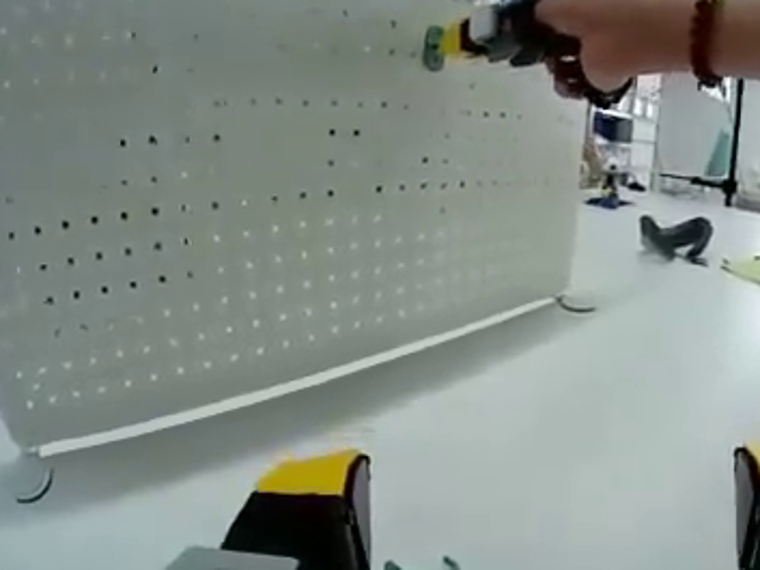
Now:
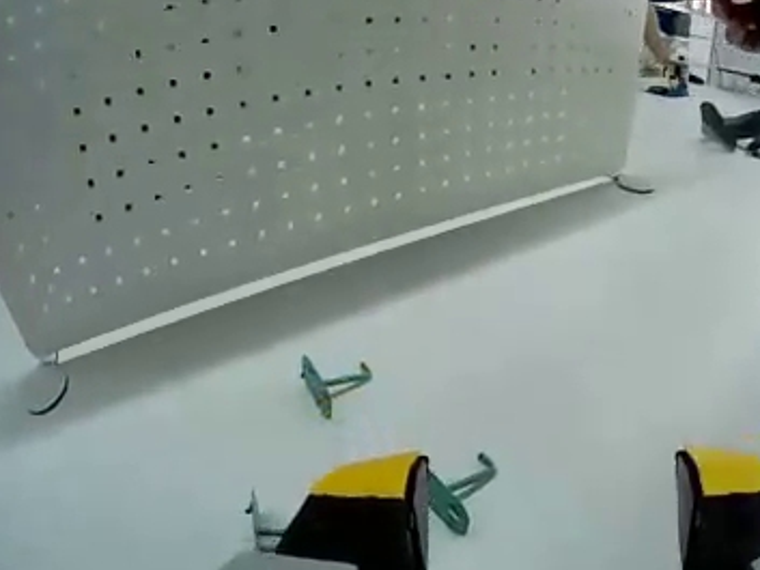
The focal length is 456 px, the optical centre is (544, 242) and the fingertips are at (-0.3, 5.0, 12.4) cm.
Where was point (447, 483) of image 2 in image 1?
out of view
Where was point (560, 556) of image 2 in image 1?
out of view
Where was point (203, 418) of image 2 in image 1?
[183, 522]
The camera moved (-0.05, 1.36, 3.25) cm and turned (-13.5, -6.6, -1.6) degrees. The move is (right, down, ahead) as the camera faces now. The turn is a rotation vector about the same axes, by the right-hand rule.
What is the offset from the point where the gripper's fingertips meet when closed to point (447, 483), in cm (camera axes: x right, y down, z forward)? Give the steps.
In image 1: out of view, so can't triangulate
Depth ≈ 20.4 cm
Right of the camera ≈ -4.9 cm
Down from the camera ≈ 12.2 cm
Offset = (right, down, depth) − fingertips = (-4.9, 12.2, 20.4) − (-0.3, 5.0, 12.4) = (-4.6, 7.2, 8.0) cm
If I closed now, would that point be between the fingertips? no
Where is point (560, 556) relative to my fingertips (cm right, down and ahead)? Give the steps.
In image 1: out of view, so can't triangulate
Depth ≈ 17.3 cm
Right of the camera ≈ 0.8 cm
Down from the camera ≈ 14.4 cm
Offset = (right, down, depth) − fingertips = (0.8, 14.4, 17.3) − (-0.3, 5.0, 12.4) = (1.1, 9.4, 4.9) cm
If I closed now, would that point be between the fingertips? no
